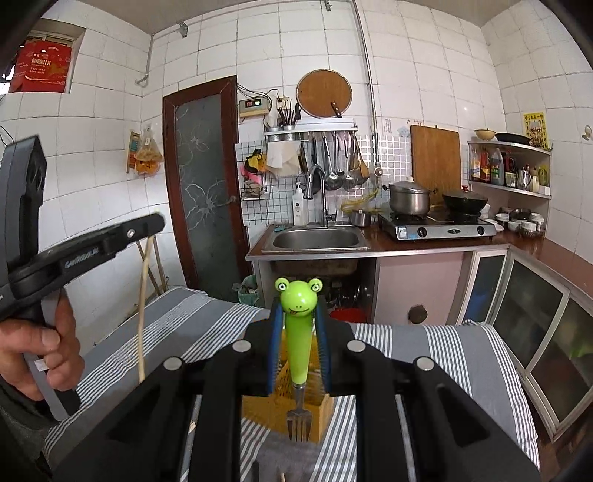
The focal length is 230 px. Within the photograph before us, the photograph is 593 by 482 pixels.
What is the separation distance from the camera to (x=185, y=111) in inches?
54.82

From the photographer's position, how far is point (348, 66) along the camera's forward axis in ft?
3.926

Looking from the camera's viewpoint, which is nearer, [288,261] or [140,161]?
[288,261]

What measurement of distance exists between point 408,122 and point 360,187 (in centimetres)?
61.3

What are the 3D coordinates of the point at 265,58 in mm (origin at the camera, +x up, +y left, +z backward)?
(1323, 226, -1215)

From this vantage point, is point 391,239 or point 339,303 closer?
point 391,239

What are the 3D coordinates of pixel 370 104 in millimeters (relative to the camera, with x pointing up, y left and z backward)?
(942, -494, -1277)

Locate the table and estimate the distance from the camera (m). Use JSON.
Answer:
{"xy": [426, 345], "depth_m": 0.418}

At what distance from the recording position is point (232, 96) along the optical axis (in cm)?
132.4

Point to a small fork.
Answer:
(297, 356)

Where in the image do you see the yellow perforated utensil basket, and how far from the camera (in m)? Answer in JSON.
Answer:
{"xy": [259, 403], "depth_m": 0.256}

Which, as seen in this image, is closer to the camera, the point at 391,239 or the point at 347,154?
the point at 391,239

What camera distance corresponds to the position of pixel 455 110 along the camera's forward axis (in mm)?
1202

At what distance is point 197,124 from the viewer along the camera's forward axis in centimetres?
142.3

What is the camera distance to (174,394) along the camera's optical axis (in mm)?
49

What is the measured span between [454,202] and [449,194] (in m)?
0.070

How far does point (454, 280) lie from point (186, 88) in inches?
89.56

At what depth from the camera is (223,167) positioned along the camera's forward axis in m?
1.507

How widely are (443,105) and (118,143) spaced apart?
2439 millimetres

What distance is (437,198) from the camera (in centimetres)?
138.7
